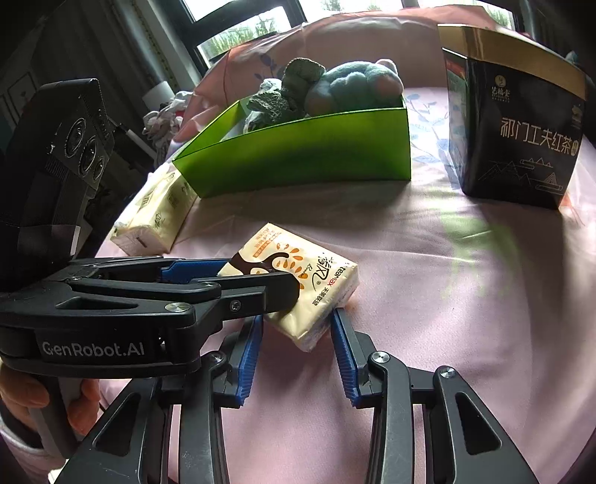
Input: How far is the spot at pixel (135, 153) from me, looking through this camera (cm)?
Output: around 102.9 centimetres
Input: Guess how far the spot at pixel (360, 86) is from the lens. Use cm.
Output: around 15.8 centimetres
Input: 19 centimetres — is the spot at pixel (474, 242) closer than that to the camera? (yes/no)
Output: yes
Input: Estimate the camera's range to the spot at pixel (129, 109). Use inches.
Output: around 40.0 inches
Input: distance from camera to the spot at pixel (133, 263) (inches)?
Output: around 4.5 inches
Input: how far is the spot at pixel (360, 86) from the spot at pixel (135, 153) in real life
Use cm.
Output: around 142.3 centimetres
